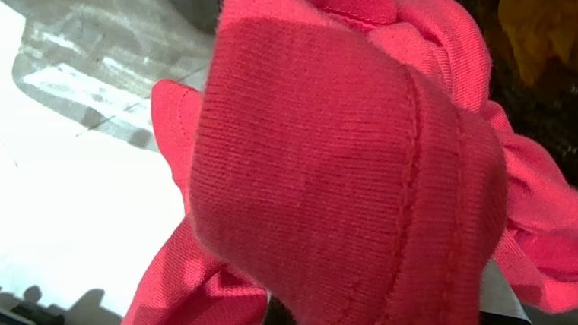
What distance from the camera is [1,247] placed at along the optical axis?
2.757ft

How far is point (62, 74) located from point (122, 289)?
405mm

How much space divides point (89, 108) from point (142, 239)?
0.258 meters

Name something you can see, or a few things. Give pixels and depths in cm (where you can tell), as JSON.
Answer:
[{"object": "yellow-orange garment", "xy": [554, 1], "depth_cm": 67.6}, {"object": "red-pink garment", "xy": [336, 162]}]

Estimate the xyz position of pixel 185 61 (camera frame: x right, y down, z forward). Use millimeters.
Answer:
(-193, -192, 957)

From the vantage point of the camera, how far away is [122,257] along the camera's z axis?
2.799 ft

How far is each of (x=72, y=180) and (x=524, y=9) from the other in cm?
78.1

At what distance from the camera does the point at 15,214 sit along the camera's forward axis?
33.69 inches

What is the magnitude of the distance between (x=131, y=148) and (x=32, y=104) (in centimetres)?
18.9

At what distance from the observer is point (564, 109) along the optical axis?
0.681m

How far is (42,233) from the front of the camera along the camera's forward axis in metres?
0.851

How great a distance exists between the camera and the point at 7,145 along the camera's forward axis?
34.83 inches

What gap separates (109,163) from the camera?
2.928 ft

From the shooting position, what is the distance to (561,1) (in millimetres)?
674

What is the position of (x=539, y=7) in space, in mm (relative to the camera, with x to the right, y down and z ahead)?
(365, -227, 681)
